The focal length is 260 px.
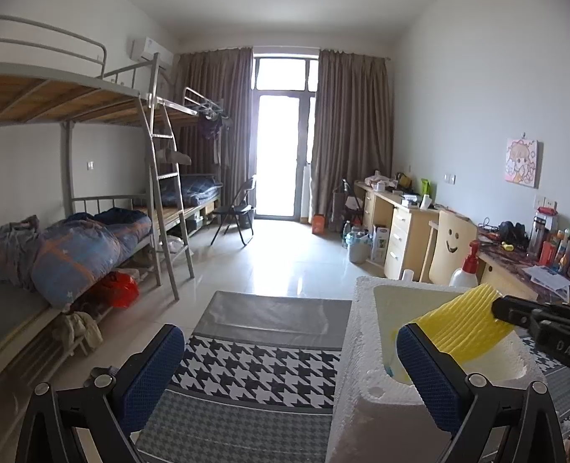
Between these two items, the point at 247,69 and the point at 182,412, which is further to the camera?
the point at 247,69

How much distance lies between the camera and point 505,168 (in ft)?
4.11

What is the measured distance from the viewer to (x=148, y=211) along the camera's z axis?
5.767ft

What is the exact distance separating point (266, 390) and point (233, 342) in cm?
11.3

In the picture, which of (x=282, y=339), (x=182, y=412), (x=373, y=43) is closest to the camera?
(x=182, y=412)

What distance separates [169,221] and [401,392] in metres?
2.19

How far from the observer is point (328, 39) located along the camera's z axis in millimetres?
3098

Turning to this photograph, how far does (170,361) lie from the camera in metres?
0.09

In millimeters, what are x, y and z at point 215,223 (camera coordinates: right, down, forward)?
(-965, -115, 3530)

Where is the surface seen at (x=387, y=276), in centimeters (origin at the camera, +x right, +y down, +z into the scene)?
(91.6, 39.8, 216.4)

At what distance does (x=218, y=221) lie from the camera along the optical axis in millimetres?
3528

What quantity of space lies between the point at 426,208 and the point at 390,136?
7.053ft

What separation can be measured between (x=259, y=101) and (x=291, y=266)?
2.62 meters

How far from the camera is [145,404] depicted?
6.3cm

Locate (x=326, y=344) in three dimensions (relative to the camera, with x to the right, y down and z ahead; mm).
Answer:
(70, 187, 397)

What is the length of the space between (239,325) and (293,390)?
6.63 inches

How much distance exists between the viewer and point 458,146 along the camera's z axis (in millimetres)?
1841

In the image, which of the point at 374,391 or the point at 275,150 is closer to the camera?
the point at 374,391

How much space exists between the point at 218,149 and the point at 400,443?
3.51 metres

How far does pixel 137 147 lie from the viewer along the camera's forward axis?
9.313 ft

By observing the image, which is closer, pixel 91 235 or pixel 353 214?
pixel 91 235

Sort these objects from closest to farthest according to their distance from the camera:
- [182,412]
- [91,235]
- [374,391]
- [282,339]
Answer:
1. [374,391]
2. [182,412]
3. [282,339]
4. [91,235]

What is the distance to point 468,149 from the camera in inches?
67.00
